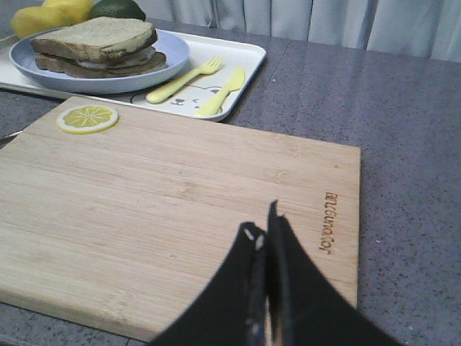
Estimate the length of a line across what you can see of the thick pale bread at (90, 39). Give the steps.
Actual size ≈ 15.3 cm
Edges: (31, 39), (156, 39)
Apparent size = 156 − 31 = 125 px
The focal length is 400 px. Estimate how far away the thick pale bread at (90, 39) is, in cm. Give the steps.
Distance = focal length × actual size / apparent size = 400 × 15.3 / 125 = 49.0 cm
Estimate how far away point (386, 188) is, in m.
0.387
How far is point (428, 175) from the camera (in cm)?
41.1
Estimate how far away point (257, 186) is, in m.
0.347
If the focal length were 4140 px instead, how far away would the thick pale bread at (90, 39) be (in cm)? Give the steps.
Distance = focal length × actual size / apparent size = 4140 × 15.3 / 125 = 506.7 cm
